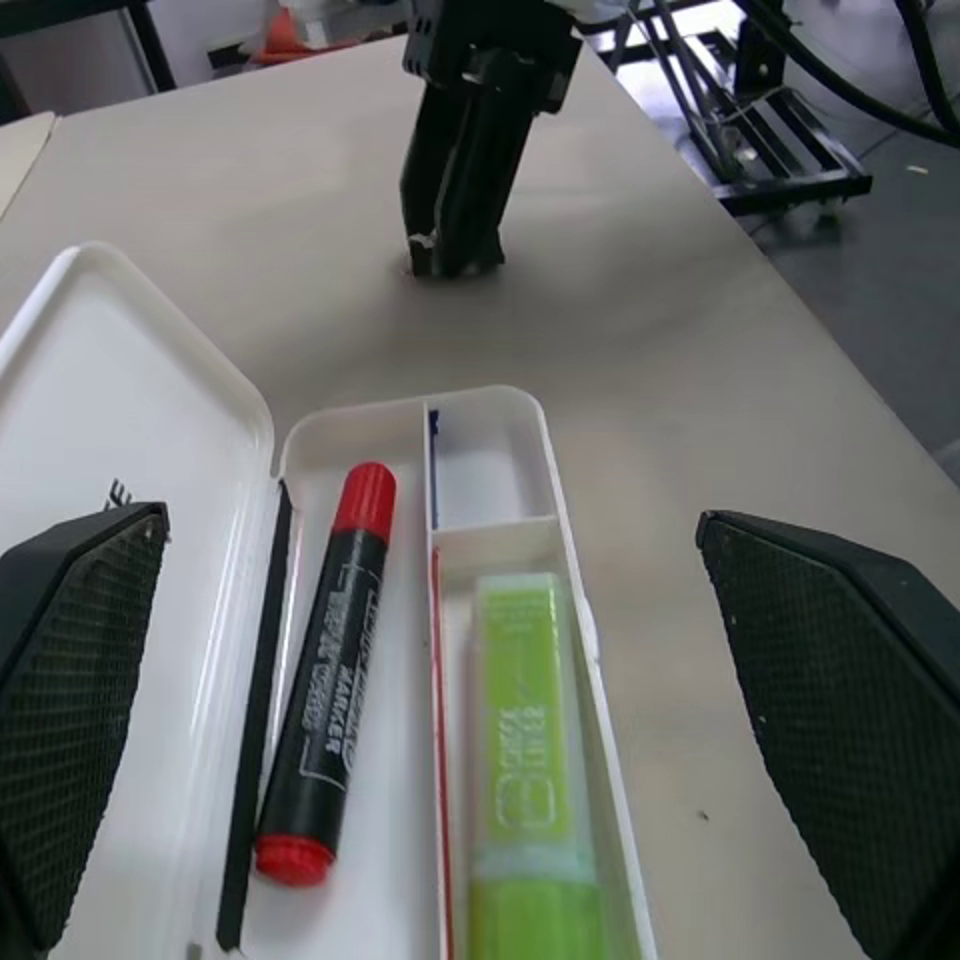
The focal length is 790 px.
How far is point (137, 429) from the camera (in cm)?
20.2
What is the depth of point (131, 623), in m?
0.09
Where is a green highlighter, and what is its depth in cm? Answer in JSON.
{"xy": [537, 891], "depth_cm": 14.7}
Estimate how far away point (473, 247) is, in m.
0.30
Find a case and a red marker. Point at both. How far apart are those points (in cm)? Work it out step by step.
Case: pixel (101, 401), depth ≈ 19.2 cm
Red marker: pixel (301, 819), depth ≈ 16.9 cm
Gap across the image ≈ 10.6 cm
Depth gap = 19.2 − 16.9 = 2.3 cm
Total distance = √(gap across the image² + depth gap²) = √(10.6² + 2.3²) = 10.8 cm
